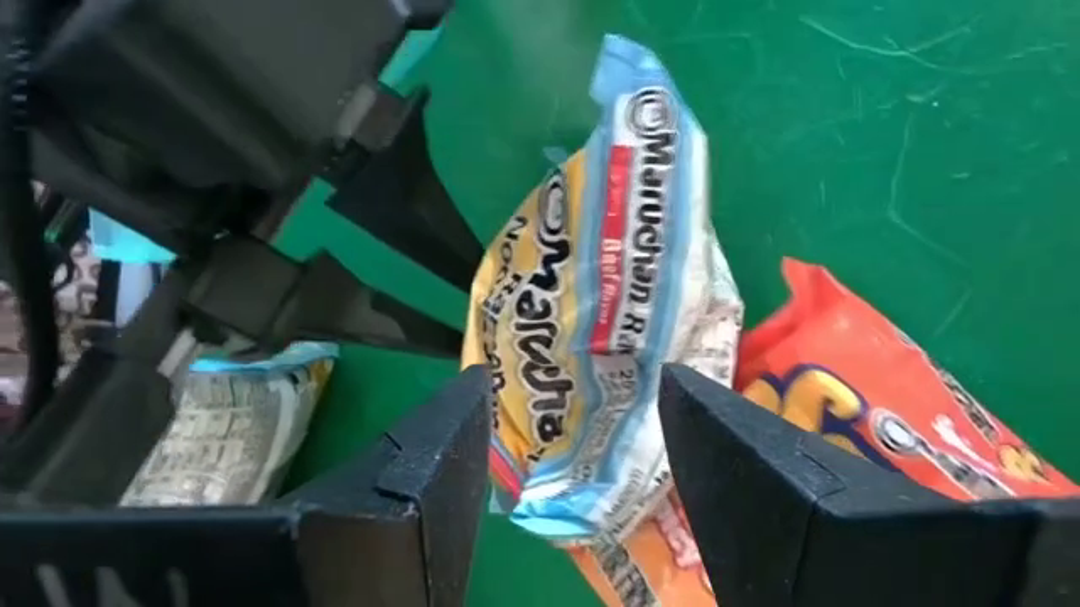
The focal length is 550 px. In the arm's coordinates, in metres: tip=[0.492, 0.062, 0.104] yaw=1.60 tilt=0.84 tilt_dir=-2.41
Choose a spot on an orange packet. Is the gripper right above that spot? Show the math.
Orange packet: pixel (878, 405)
Going straight down, the gripper lands at: (643, 405)
Error right in the picture ≈ 0.045 m
Error up in the picture ≈ 0.000 m
Picture right, in the arm's axes = (cos(yaw), sin(yaw)) = (cos(1.60), sin(1.60)) = (-0.029, 1.000)
Picture up, in the arm's axes = (-sin(yaw), cos(yaw)) = (-1.000, -0.029)
Move = error right × picture right + error up × picture up = 0.045 × (-0.029, 1.000) + 0.000 × (-1.000, -0.029) = (-0.001, 0.045) m
Target = tip + move = (0.492, 0.062) + (-0.001, 0.045) = (0.491, 0.107) m
Length of the move = √((-0.001)² + 0.045²) = 0.045 m
Lined up (within 0.02 m)? 0.045 ≥ 0.02, so no
